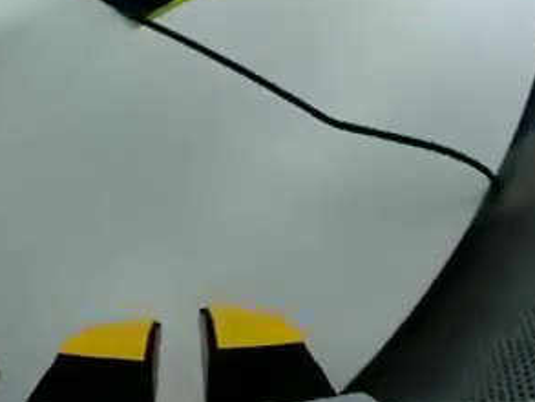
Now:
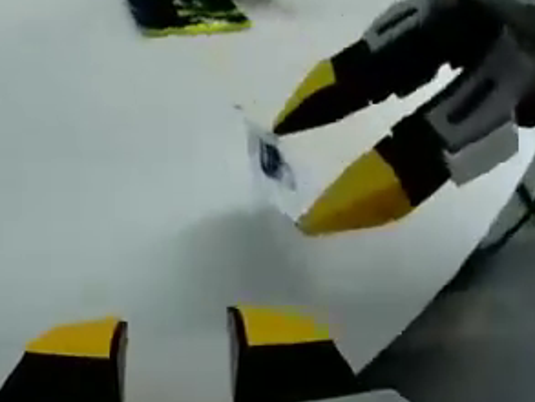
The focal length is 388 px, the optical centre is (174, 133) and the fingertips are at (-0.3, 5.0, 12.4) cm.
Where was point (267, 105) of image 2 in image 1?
[276, 35]
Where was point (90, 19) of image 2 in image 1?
[88, 33]
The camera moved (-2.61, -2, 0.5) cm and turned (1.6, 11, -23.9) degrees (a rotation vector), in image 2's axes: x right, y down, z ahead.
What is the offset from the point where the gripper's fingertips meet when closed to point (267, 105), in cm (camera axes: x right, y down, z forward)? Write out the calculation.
Match in image 1: (276, 35)
Lens distortion: too large to triangulate
Depth ≈ 29.2 cm
Right of the camera = (x - centre x) · depth / focal length = (267 - 174) · 29.2 / 388 = 7.0 cm
Down from the camera = (y - centre y) · depth / focal length = (105 - 133) · 29.2 / 388 = -2.1 cm
From the fingertips = (right, down, depth) - fingertips = (7.0, -2.1, 29.2) - (-0.3, 5.0, 12.4) = (7.3, -7.1, 16.8) cm
Between the fingers? no
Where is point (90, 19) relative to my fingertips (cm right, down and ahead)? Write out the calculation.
Match in image 1: (88, 33)
Lens distortion: too large to triangulate
Depth ≈ 31.5 cm
Right of the camera ≈ -7.2 cm
Down from the camera ≈ -9.7 cm
From the fingertips = (right, down, depth) - fingertips = (-7.2, -9.7, 31.5) - (-0.3, 5.0, 12.4) = (-6.9, -14.7, 19.1) cm
Between the fingers? no
